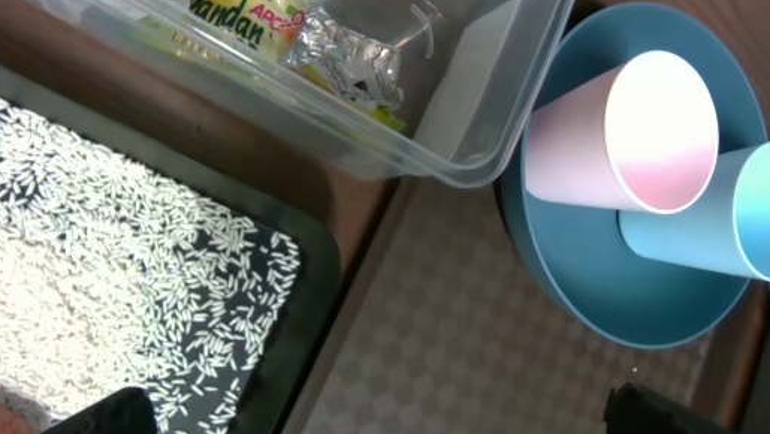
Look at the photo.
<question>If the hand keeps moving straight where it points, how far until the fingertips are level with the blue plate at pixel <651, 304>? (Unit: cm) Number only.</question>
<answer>19.5</answer>
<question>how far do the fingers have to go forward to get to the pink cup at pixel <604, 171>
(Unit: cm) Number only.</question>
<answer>15.2</answer>
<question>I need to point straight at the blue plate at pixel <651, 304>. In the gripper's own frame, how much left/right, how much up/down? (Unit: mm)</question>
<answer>right 179, down 105</answer>
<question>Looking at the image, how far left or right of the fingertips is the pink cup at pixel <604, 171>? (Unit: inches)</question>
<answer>right 4.3</answer>
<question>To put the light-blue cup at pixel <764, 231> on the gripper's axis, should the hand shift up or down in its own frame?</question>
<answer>down</answer>
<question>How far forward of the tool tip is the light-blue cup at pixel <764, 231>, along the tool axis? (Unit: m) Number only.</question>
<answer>0.191</answer>
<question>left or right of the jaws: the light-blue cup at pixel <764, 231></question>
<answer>right</answer>
